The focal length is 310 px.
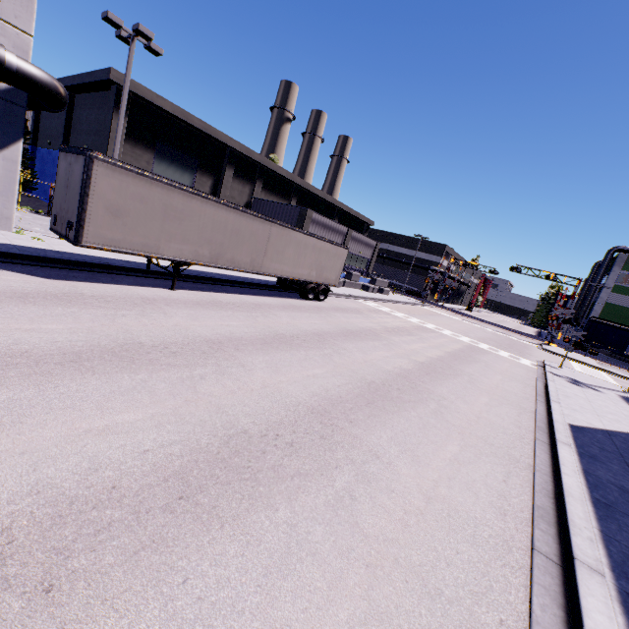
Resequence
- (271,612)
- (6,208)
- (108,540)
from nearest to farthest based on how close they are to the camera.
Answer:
1. (271,612)
2. (108,540)
3. (6,208)

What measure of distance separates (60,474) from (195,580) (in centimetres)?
196

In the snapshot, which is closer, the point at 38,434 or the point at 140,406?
the point at 38,434

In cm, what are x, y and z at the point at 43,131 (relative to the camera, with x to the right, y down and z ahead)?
(-2852, -1931, 3312)

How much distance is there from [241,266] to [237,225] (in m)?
1.94

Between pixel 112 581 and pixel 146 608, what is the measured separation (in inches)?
15.5

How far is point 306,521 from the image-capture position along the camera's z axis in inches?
152

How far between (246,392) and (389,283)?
56.1 metres

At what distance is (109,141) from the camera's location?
75.1 feet

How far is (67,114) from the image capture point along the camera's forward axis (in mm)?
28016

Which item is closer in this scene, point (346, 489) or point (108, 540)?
point (108, 540)

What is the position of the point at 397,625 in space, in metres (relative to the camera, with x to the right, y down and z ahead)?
(0.80, 2.98, 3.01)

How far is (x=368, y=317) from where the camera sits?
20656 mm

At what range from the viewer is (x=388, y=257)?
63.5m

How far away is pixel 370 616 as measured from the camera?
3.02 m

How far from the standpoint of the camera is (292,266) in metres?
17.7

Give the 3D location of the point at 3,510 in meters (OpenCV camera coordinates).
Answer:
(-2.95, 1.86, 2.98)

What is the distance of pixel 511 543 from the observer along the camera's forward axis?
4.51 m

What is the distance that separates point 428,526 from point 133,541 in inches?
144

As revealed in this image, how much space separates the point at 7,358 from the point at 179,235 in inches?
303

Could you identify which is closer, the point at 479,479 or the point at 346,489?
the point at 346,489

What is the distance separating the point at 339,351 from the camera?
11.3 meters

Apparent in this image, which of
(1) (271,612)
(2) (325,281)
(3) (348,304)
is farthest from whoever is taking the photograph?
(3) (348,304)
